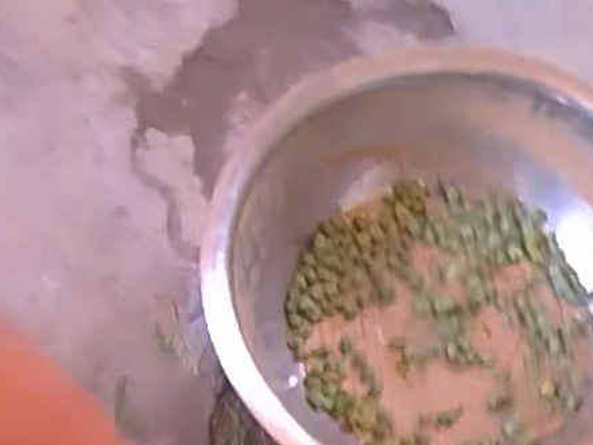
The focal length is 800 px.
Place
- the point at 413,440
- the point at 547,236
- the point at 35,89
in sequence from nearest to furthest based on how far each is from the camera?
the point at 413,440 → the point at 547,236 → the point at 35,89

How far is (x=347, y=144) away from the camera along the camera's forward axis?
84.7 centimetres

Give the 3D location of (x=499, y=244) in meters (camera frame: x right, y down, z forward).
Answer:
(0.217, 0.024, 0.845)

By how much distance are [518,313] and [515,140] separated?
0.176 metres

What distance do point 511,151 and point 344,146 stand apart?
0.570ft

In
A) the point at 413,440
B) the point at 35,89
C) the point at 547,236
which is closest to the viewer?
the point at 413,440

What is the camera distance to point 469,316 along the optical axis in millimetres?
802

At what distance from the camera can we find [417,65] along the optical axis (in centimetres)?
79.9

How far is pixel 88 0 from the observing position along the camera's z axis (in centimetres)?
101.9

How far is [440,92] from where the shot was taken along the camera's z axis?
81.1cm

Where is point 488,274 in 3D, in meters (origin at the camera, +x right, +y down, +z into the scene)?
(0.202, 0.055, 0.831)

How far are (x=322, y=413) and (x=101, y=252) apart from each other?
29.5 cm

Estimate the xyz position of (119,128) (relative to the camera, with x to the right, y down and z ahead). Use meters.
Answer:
(-0.197, -0.104, 0.906)

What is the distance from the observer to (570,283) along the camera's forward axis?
0.817 m

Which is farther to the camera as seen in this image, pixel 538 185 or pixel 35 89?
pixel 35 89

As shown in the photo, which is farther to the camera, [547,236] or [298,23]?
[298,23]

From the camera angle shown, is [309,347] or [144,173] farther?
[144,173]

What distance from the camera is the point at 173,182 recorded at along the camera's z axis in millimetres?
878

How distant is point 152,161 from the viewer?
0.902 metres

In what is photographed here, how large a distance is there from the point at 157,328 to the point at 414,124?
33.7 centimetres

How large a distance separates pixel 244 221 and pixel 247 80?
0.277 meters

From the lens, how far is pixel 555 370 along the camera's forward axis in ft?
2.571

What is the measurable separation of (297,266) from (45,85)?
0.364 meters
